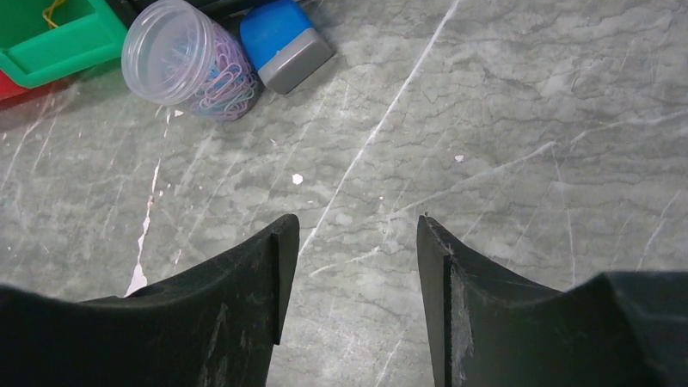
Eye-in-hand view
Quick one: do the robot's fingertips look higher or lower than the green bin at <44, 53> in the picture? lower
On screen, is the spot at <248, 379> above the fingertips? no
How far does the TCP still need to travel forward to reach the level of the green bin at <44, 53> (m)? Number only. 0.154
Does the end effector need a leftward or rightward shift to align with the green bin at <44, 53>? left
